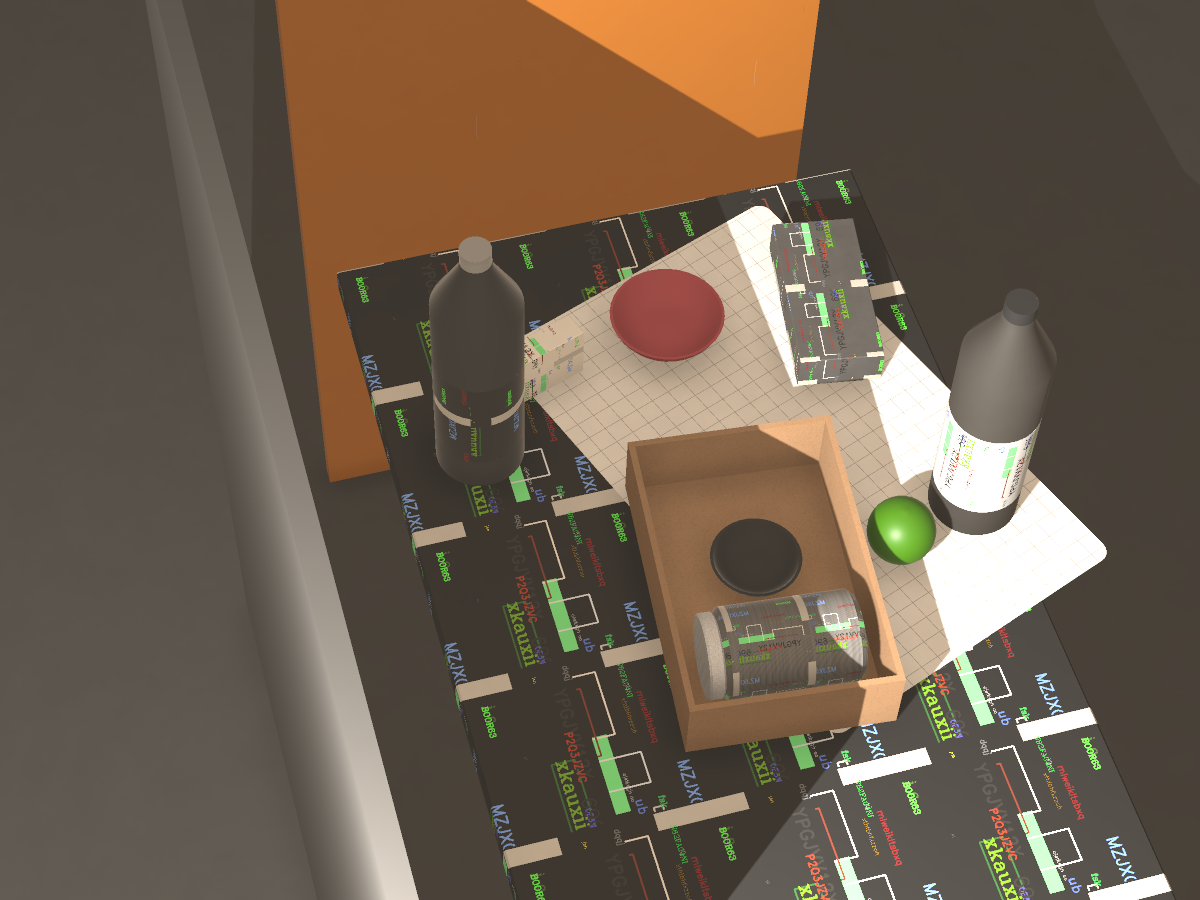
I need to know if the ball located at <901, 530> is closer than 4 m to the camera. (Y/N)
Y

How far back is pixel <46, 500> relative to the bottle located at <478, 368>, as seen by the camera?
0.9 m

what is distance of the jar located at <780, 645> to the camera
2.3 m

